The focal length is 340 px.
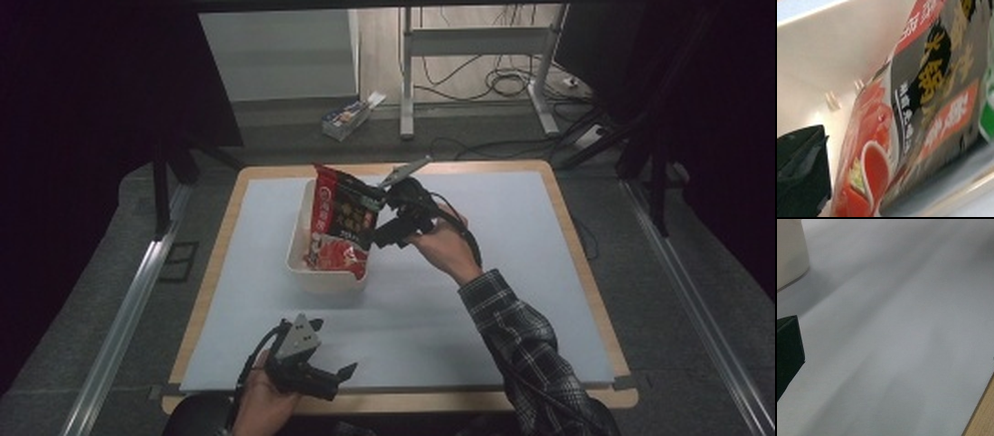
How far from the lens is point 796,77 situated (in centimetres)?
26.0

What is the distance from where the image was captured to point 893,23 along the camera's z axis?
0.848ft

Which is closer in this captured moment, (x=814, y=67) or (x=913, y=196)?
(x=913, y=196)

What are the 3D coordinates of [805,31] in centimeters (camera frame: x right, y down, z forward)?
(-5.1, -5.1, 23.6)

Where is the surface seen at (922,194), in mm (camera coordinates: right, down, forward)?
(13, 29, 112)

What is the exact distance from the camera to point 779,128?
23.9 centimetres

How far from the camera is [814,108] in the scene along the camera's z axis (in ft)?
0.939

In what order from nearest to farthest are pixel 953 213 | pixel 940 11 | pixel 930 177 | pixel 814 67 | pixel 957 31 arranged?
pixel 930 177, pixel 957 31, pixel 940 11, pixel 953 213, pixel 814 67

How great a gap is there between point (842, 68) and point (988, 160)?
0.672 feet

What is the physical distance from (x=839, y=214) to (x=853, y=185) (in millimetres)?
21

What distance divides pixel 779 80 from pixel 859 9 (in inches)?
2.93

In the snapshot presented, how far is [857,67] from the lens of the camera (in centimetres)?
27.7

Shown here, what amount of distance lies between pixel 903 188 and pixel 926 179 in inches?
0.70

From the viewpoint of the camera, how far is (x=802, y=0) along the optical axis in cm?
39.3

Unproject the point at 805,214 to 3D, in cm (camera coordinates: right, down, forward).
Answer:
(-1.8, 2.5, 8.1)

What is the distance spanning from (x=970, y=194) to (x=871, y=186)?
2.55 inches

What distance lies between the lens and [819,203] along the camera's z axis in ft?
0.285

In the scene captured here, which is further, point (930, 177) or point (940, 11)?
point (940, 11)

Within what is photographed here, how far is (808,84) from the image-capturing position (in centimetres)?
27.0

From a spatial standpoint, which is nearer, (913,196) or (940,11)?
(913,196)

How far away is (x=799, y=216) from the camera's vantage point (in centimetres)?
7.9

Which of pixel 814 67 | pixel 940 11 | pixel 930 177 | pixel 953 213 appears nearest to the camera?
pixel 930 177

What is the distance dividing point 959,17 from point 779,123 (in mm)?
160
